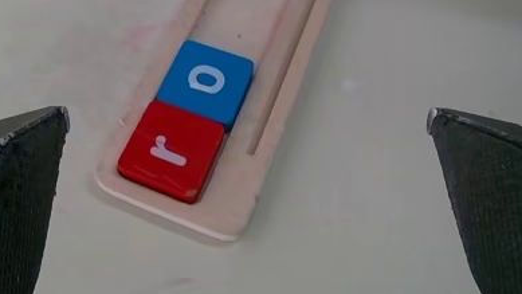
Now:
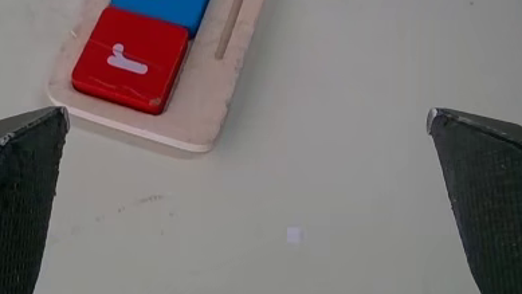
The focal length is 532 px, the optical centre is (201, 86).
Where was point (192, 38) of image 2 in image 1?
[227, 133]
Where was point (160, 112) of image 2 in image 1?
[194, 201]
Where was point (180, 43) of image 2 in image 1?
[216, 138]
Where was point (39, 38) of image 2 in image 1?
[90, 123]
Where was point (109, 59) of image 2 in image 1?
[152, 150]
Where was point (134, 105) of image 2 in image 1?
[172, 194]
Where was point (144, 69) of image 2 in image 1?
[183, 161]
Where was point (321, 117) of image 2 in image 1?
[343, 215]
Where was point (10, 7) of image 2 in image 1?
[66, 93]
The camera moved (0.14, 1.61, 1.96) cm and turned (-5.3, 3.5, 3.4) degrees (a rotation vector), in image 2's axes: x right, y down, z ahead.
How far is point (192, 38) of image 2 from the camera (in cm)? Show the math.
In image 1: (227, 133)
Lens distortion: small
Corrected for the turn = (227, 133) rotated by (5.3, -3.5, -3.4) degrees = (196, 83)
Disparity in y = 83 − 38 = 45 px
Pixels from centre = 83 − 86 = -3 px
Depth = (focal length × move down − pixels from centre × move ahead) ÷ disparity = (532 × 1.61 − (-3) × 1.96) ÷ 45 = (856.52 − (-5.88)) ÷ 45 = 862.4 ÷ 45 = 19.2 cm
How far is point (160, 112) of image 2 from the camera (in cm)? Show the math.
In image 1: (194, 201)
Lens distortion: small
Corrected for the turn = (194, 201) rotated by (5.3, -3.5, -3.4) degrees = (167, 152)
Disparity in y = 152 − 112 = 40 px
Pixels from centre = 152 − 86 = 66 px
Depth = (focal length × move down − pixels from centre × move ahead) ÷ disparity = (532 × 1.61 − 66 × 1.96) ÷ 40 = (856.52 − 129.36) ÷ 40 = 727.16 ÷ 40 = 18.2 cm
